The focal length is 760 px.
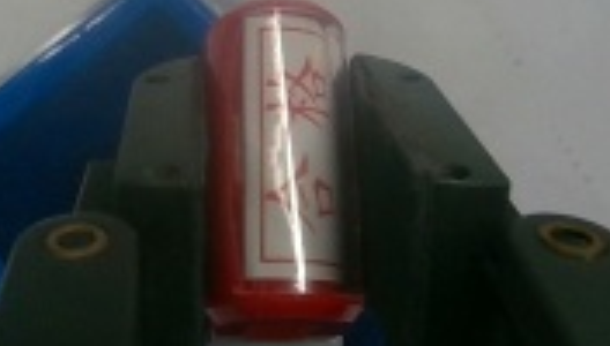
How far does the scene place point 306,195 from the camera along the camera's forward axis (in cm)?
9.2

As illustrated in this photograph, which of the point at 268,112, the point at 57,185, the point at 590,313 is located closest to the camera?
the point at 590,313

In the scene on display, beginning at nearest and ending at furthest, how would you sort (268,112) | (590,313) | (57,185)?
(590,313)
(268,112)
(57,185)

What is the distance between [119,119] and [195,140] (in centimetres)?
9.2

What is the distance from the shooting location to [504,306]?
7.5cm

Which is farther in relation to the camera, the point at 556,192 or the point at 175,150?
the point at 556,192

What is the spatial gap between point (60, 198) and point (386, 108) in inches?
3.88

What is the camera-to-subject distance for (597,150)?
0.210 metres

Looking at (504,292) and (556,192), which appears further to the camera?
(556,192)

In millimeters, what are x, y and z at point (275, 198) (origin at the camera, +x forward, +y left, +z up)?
(91, 4, -3)

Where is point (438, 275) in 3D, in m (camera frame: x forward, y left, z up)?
(0.078, -0.013, -0.010)

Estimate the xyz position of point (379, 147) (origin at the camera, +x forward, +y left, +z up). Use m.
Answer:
(0.087, -0.008, 0.003)

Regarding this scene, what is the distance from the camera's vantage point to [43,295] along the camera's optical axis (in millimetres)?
62

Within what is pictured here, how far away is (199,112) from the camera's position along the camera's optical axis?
9.2 cm

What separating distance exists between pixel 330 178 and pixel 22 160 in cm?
9.6

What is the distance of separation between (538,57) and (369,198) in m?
0.141

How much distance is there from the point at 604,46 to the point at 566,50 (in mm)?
12

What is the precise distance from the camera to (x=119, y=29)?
176mm

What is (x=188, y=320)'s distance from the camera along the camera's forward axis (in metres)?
0.079

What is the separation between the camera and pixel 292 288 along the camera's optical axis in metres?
0.089

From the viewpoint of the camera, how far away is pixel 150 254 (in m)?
0.077

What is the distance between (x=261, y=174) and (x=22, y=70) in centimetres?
10.0

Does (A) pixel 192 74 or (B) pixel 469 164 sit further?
(A) pixel 192 74
